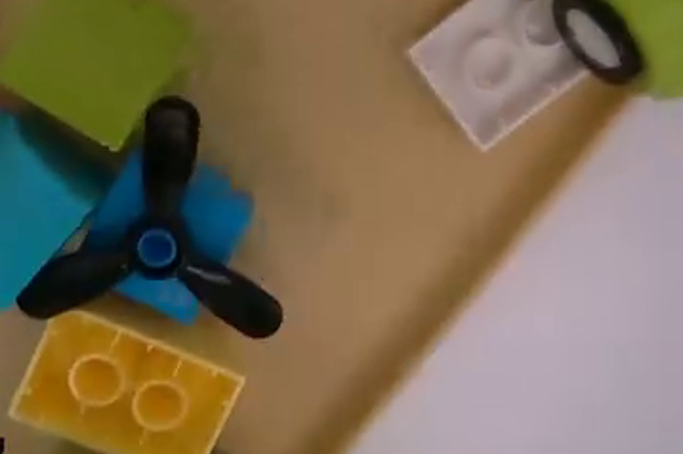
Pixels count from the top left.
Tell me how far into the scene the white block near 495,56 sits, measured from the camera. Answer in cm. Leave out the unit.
18.6
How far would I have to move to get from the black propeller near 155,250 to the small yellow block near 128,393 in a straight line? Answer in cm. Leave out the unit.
3.9
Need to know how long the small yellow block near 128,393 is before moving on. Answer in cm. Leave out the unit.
4.8
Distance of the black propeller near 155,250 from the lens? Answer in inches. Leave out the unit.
6.6
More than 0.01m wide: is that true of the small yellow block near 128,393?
Yes
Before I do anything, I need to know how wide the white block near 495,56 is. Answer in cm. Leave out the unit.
3.5
